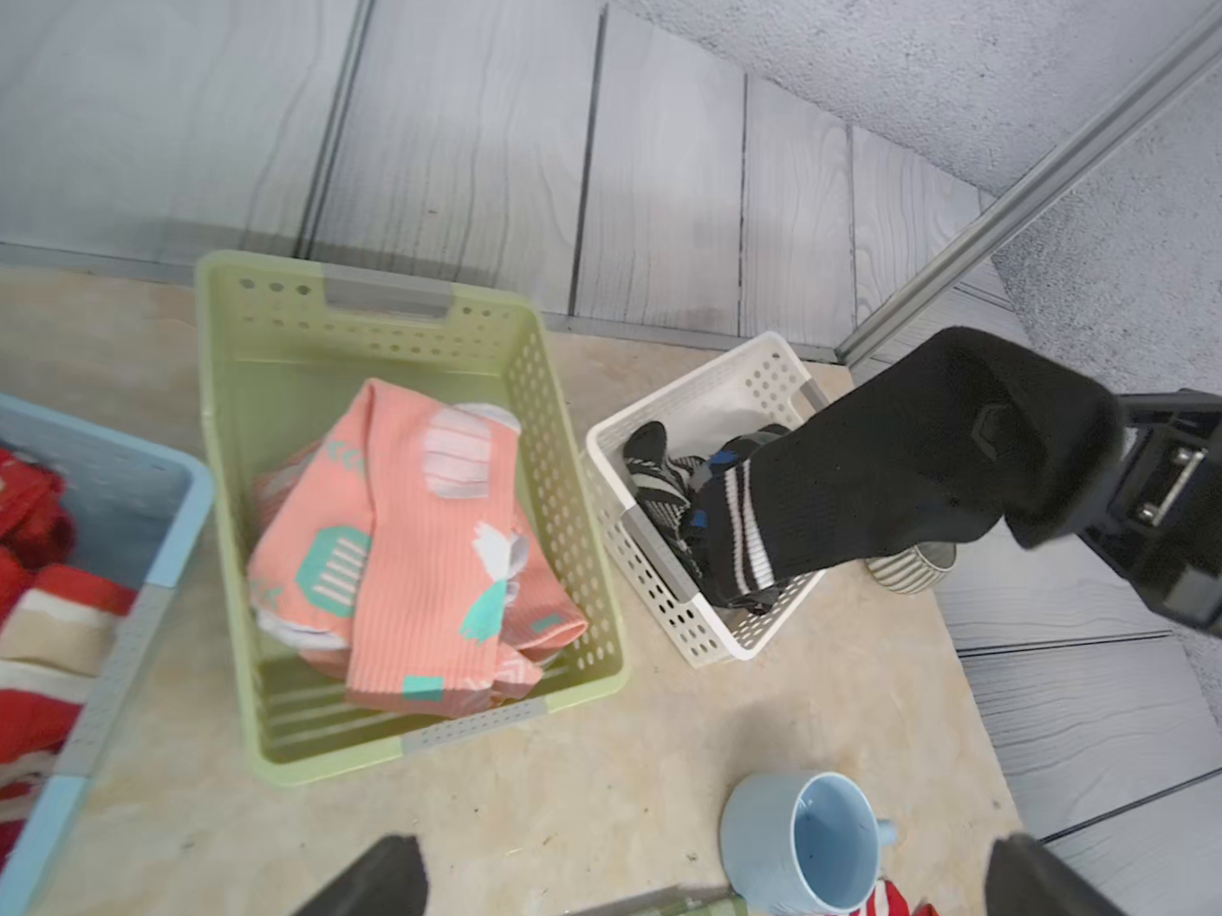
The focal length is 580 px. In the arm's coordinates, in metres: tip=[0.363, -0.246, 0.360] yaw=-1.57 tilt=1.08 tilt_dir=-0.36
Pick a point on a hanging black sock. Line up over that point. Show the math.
Hanging black sock: at (900, 458)
Going straight down, the gripper lands at: (377, 864)
Offset right in the image ≈ 0.129 m
Offset up in the image ≈ 0.141 m
Image right, in the arm's axes = (cos(yaw), sin(yaw)) = (cos(-1.57), sin(-1.57)) = (0.001, -1.000)
Image up, in the arm's axes = (-sin(yaw), cos(yaw)) = (1.000, 0.001)
Move = offset right · image right + offset up · image up = 0.129 · (0.001, -1.000) + 0.141 · (1.000, 0.001) = (0.141, -0.129) m
Target = tip + move = (0.363, -0.246) + (0.141, -0.129) = (0.504, -0.375) m
Distance to move = √(0.141² + (-0.129)²) = 0.191 m
Lined up to begin with (within 0.02 m)? 0.191 ≥ 0.02, so no
